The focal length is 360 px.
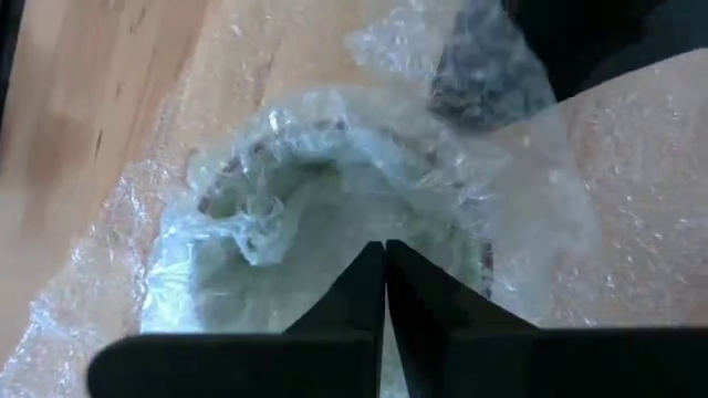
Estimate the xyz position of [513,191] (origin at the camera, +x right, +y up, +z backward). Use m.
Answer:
(0.087, 0.004, -0.191)

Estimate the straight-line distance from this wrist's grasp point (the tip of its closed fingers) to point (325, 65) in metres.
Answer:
0.122

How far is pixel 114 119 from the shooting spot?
19.7 cm

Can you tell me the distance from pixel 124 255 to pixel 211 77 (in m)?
0.113

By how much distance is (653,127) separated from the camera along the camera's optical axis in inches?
7.30

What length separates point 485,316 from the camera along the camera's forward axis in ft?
0.205

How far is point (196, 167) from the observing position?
0.198m

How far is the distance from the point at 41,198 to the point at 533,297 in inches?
11.20

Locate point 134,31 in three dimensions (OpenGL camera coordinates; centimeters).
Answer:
(-11.7, 9.1, -19.1)

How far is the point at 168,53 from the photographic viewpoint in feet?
0.629

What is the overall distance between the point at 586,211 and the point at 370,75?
0.137 meters

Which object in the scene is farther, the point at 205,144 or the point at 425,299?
the point at 205,144

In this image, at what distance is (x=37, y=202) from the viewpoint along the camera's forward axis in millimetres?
204

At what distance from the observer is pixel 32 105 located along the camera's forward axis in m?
0.198

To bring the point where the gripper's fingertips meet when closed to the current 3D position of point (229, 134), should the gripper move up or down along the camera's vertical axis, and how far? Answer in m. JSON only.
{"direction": "up", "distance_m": 0.054}

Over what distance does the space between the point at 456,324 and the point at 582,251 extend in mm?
173

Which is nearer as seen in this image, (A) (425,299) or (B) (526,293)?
(A) (425,299)

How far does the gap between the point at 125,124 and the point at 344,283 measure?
18.3 cm

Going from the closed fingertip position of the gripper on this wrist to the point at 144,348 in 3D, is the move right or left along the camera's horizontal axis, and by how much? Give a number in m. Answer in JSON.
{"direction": "left", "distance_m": 0.030}

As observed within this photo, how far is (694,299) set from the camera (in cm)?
19.5

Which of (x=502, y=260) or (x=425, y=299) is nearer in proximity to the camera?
(x=425, y=299)

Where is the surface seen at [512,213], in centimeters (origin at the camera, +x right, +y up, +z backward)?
(8.7, -0.8, -19.3)

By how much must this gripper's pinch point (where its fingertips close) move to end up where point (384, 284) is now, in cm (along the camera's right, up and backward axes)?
(-0.3, -0.1, 2.8)

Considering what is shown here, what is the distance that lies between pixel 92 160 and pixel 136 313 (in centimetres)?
9.1

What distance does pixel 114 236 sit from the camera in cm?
20.4
